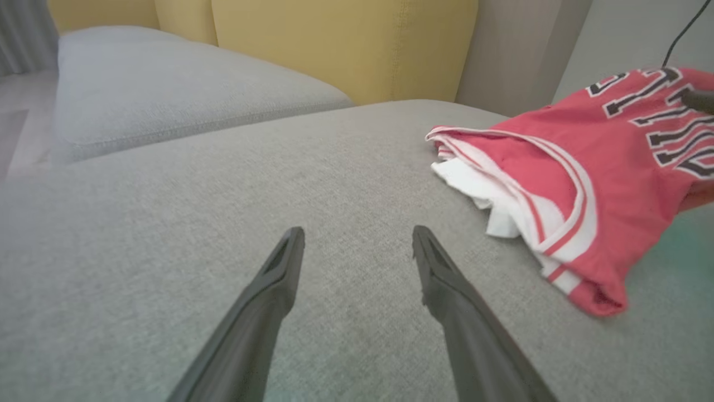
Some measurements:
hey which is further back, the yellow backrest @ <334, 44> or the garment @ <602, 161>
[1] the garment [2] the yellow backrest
[2] the yellow backrest
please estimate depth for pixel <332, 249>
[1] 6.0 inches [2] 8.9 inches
[1] 6.0 inches
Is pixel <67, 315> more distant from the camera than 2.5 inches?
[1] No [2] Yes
[2] Yes
